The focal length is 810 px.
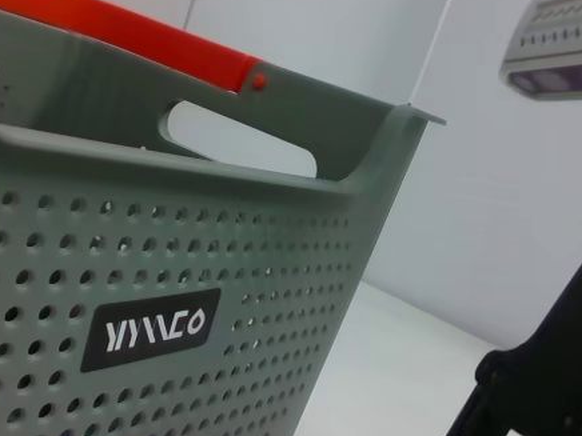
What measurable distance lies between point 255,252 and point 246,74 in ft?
0.66

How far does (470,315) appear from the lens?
0.88 metres

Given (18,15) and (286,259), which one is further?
(18,15)

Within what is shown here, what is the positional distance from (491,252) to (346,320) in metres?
0.21

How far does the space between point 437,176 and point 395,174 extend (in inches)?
21.39

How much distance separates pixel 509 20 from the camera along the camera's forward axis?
85.3cm

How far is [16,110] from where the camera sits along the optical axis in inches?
18.98

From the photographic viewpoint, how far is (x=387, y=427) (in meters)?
0.53

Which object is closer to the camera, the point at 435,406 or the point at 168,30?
the point at 168,30

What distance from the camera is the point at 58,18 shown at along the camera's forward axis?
48.5 centimetres

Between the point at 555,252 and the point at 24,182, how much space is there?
0.73 meters

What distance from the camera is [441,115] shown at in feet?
2.91

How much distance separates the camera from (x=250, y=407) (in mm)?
330

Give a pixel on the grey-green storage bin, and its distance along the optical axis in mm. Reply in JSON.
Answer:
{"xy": [104, 318], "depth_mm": 230}

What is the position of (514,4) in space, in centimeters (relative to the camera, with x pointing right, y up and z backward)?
(22.6, 21.7, -85.0)

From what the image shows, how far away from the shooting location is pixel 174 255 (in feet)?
0.80

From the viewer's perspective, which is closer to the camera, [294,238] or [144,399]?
[144,399]

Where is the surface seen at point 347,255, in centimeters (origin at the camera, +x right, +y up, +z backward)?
(2.5, -1.6, -35.4)
